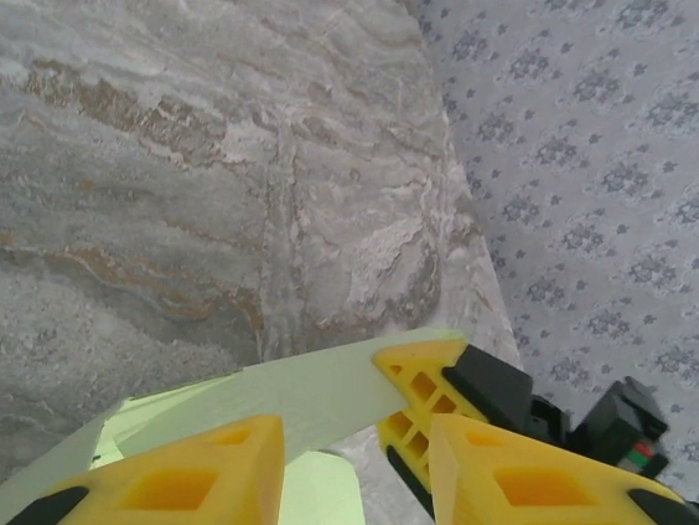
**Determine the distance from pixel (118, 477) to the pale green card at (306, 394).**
~10.6 centimeters.

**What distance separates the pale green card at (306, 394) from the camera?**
~17.0 centimeters.

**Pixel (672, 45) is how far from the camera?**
~52.1 centimeters.

